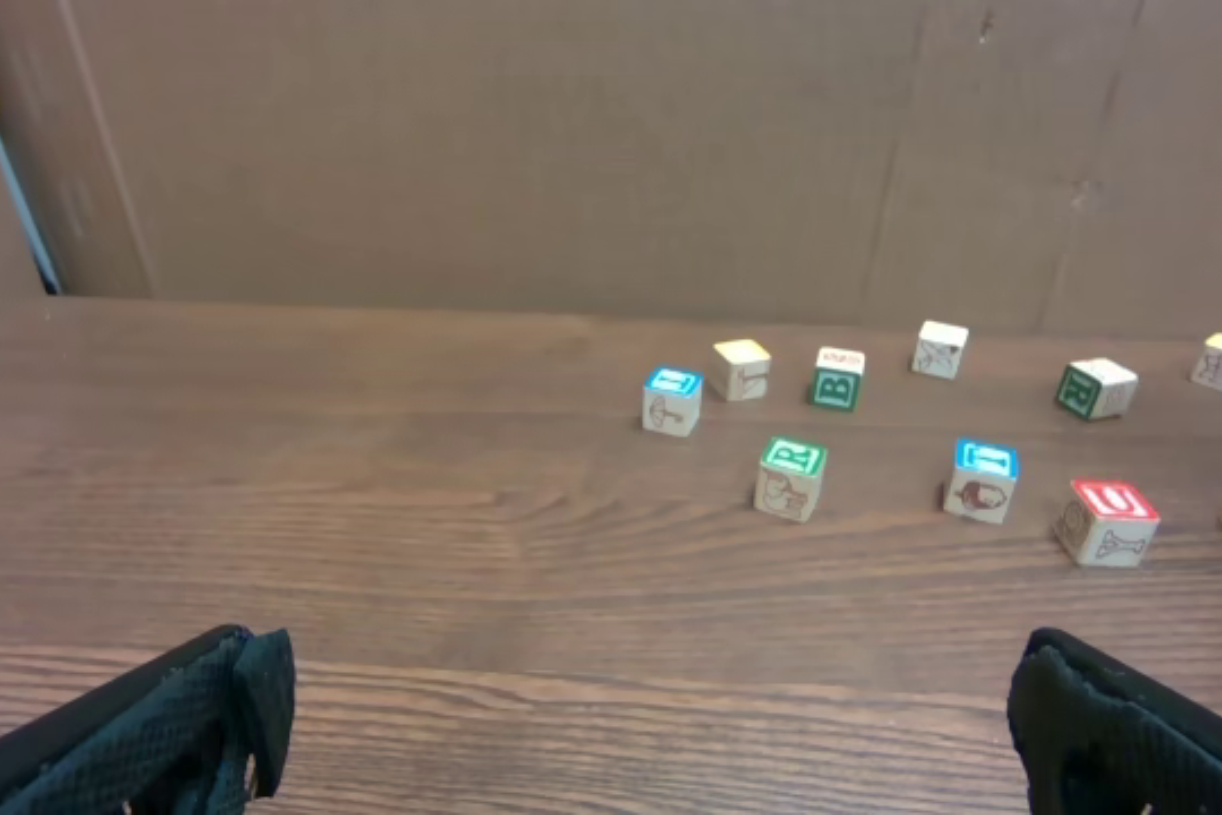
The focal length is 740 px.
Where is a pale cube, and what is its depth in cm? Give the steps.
Location: (1107, 521)
Opposite edges: (1104, 564), (1110, 483)
Size in the image = sqrt((1110 - 1104)**2 + (564 - 483)**2) = 81 px
Physical size ~ 4.0 cm
Distance = focal length * physical size / size in the image = 740 * 4.0 / 81 = 36.5 cm
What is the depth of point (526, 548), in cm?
36.5
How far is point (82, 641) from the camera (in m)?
0.311
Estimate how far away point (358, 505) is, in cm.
39.5
